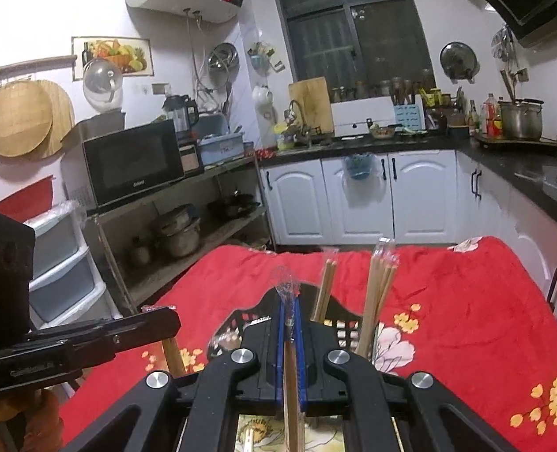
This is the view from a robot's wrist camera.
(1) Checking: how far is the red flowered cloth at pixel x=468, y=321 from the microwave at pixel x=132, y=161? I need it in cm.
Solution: 110.7 cm
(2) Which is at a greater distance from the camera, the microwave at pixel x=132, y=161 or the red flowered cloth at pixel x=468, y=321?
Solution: The microwave
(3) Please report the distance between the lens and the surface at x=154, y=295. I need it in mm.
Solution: 1063 mm
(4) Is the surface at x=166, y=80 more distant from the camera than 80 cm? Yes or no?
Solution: Yes
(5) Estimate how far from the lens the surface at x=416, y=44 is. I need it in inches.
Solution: 60.8 in
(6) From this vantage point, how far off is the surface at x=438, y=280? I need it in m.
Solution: 0.433 m
